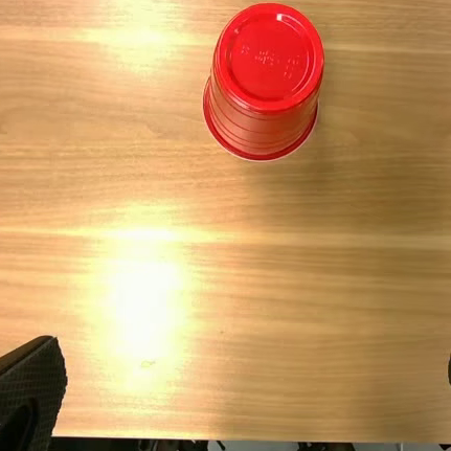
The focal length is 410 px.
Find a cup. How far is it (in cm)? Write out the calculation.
Position in the image: (263, 86)
Opposite edges: (211, 74), (319, 89)
Size in pixels = √((319 − 211)² + (89 − 74)²) = 109 px
Real size ≈ 6.4 cm
Distance = focal length × real size / size in pixels = 410 × 6.4 / 109 = 24.1 cm
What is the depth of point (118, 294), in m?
0.347
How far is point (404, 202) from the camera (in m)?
0.352
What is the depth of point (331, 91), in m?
0.345
